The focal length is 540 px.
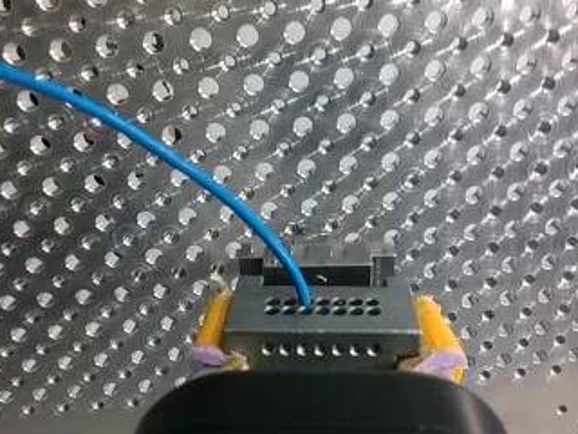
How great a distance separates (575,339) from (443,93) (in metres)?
0.153

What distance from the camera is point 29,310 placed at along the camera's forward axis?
285 mm

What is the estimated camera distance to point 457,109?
240 mm

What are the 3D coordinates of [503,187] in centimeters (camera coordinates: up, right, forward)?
(1.4, 10.1, 25.2)

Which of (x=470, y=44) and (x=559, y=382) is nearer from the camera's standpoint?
(x=470, y=44)

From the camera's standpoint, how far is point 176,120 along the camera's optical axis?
0.245 metres

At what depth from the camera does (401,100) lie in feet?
0.784

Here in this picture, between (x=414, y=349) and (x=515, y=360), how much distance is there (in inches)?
8.05

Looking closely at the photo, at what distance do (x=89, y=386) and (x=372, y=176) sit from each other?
7.55 inches

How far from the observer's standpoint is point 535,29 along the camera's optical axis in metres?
0.226

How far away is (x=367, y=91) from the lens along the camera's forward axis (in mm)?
238

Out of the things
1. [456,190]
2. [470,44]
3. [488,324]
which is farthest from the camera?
[488,324]

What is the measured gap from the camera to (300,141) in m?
0.248

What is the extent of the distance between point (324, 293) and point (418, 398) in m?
0.052

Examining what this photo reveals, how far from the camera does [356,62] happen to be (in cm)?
23.4

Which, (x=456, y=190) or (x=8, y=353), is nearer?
(x=456, y=190)

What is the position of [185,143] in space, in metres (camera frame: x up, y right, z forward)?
(0.033, -0.047, 0.249)

